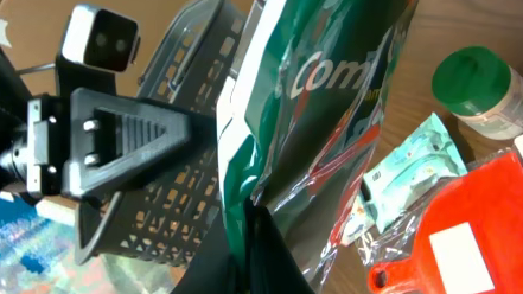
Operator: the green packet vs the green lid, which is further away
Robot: The green packet is further.
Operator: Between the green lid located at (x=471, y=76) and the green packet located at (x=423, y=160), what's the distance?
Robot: roughly 4 inches
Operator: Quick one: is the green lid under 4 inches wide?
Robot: yes
